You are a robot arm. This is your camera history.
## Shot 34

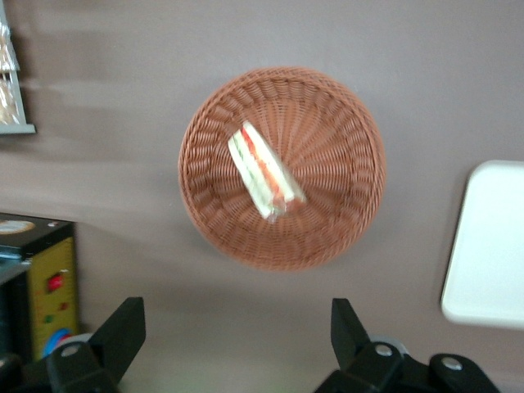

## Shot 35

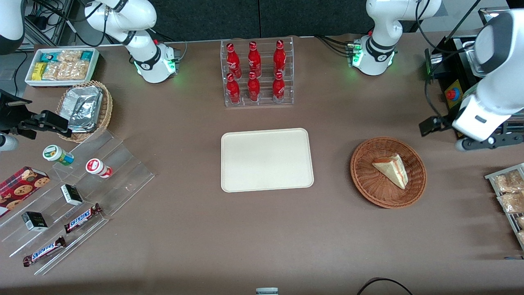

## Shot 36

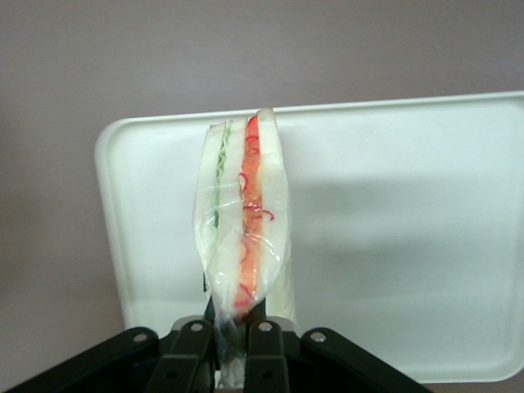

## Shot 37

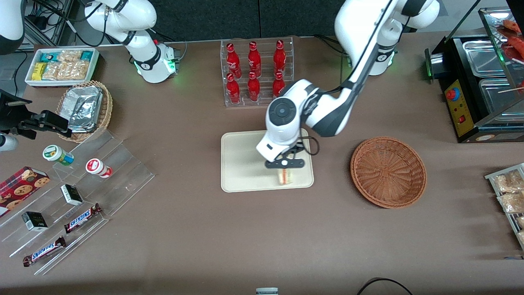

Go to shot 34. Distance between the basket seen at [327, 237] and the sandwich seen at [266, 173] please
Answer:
Just about 15.8 centimeters.
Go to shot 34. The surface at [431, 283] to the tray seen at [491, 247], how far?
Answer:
About 10.8 centimeters apart.
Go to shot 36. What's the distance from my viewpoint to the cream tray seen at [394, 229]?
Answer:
Somewhere near 28.5 centimeters.
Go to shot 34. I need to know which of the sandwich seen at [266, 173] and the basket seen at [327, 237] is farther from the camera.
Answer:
That would be the basket.
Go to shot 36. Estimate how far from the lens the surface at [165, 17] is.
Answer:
That's 25.6 centimeters.
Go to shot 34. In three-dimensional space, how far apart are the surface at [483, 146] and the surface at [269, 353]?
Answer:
Straight line: 49.8 centimeters.
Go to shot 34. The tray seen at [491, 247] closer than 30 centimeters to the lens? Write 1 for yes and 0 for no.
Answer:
0
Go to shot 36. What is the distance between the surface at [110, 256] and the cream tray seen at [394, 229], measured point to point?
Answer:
Straight line: 26.6 centimeters.
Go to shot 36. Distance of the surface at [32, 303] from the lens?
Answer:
Maybe 31.7 centimeters.
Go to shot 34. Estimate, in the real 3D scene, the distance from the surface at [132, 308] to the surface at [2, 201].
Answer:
57.7 centimeters or so.
